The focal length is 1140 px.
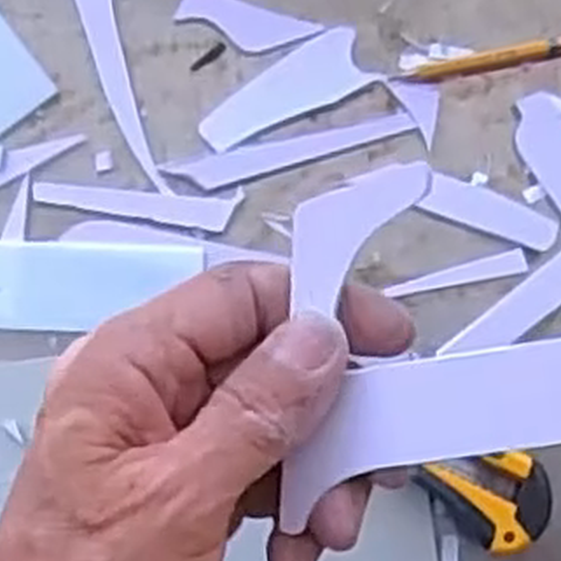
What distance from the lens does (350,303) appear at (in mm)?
298

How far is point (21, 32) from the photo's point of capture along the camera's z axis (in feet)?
1.70

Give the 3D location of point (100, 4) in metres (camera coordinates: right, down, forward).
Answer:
(-0.081, -0.123, 0.524)

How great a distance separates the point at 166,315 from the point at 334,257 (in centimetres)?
4.5

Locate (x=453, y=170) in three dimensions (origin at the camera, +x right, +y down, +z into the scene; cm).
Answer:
(7.9, -5.0, 52.7)

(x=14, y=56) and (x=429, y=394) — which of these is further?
(x=14, y=56)

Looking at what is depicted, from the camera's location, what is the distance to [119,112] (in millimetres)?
516

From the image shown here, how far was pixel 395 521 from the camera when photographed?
50.4 cm

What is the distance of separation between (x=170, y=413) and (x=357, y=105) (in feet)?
0.89

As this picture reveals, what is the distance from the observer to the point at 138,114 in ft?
1.70

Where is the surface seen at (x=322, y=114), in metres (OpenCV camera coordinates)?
(0.019, -0.074, 0.524)

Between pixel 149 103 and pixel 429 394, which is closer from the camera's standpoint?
pixel 429 394

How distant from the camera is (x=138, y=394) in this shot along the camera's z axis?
0.28 m

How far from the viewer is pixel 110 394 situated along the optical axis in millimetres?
271

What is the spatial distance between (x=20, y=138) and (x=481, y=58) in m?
0.21

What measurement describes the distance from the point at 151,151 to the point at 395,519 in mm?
197

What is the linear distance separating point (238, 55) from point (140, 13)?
1.88 inches

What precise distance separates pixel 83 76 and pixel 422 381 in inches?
11.40

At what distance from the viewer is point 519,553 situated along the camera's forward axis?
481mm

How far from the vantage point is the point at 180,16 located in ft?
1.73
